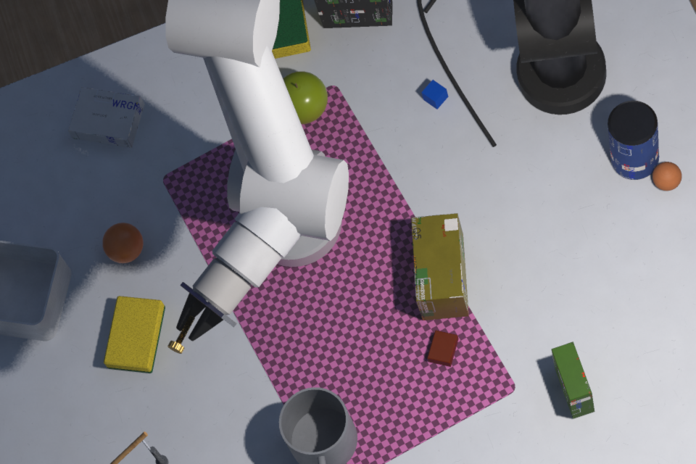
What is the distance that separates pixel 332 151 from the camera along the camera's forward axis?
3099mm

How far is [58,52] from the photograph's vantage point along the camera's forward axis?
154.35 inches

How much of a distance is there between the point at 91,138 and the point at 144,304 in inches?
11.02

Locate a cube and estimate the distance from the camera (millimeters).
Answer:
(435, 94), 3081 millimeters

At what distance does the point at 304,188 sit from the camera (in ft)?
8.540

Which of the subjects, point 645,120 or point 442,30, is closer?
point 645,120

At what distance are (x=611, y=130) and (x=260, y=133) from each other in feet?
1.842

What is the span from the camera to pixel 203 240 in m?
3.076

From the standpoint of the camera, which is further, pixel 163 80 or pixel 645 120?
pixel 163 80

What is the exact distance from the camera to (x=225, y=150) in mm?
3124

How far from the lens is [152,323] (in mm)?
3013

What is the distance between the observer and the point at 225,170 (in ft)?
10.209

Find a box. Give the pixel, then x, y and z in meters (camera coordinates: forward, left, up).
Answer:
(439,267), at (2.924, -0.122, -0.047)

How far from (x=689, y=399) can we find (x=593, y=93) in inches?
17.85

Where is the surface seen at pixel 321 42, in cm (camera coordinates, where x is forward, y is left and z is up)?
(316.8, 3.8, 27.4)

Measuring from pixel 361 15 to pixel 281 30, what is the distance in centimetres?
11.6

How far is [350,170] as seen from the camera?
3083 mm

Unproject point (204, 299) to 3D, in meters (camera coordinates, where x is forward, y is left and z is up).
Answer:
(2.635, 0.173, -0.081)
